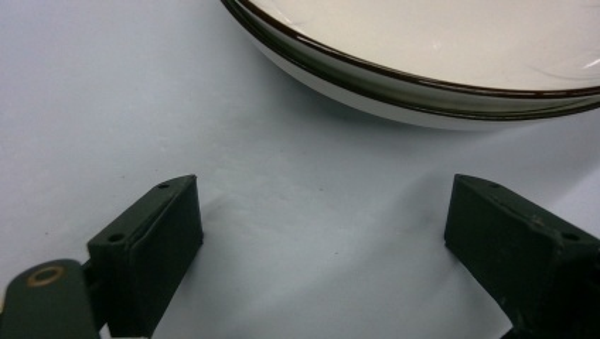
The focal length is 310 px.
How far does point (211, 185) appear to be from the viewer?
108 millimetres

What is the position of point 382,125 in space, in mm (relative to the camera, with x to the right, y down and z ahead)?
(32, -17, 119)

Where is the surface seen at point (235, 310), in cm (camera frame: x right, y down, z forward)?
(-1.9, 4.2, 9.1)

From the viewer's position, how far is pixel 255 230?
0.333ft

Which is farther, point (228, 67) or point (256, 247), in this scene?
point (228, 67)

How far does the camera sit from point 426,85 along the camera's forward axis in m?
0.07

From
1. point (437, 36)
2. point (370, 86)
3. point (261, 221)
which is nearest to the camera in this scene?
point (370, 86)

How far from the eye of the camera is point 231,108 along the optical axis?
0.398ft

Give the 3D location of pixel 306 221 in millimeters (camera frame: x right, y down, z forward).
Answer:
(2, 17, 103)

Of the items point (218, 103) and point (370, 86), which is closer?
point (370, 86)

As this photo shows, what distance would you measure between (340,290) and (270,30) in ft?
0.26

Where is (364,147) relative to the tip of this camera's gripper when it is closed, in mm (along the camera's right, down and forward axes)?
(14, -16, 1)

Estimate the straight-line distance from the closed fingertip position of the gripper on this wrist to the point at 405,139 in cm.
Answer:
3.6

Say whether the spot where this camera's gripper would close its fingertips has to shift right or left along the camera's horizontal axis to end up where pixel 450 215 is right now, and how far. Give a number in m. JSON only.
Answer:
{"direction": "right", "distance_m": 0.033}

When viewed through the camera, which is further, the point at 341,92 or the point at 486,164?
the point at 486,164

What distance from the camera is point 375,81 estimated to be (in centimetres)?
7.8

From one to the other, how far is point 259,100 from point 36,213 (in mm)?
87

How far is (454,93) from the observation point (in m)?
0.07

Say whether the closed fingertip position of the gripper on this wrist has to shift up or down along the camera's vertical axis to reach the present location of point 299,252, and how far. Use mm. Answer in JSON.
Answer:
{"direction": "down", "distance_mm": 19}

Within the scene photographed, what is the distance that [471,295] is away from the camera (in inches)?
3.68

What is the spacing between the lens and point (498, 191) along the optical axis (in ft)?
0.24

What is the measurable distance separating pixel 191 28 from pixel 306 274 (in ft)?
0.39

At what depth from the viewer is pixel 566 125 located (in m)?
0.12

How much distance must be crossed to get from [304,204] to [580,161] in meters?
0.10

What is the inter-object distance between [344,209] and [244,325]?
47 millimetres

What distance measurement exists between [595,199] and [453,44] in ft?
0.25

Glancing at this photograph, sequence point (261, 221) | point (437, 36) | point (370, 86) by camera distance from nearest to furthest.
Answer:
1. point (370, 86)
2. point (261, 221)
3. point (437, 36)
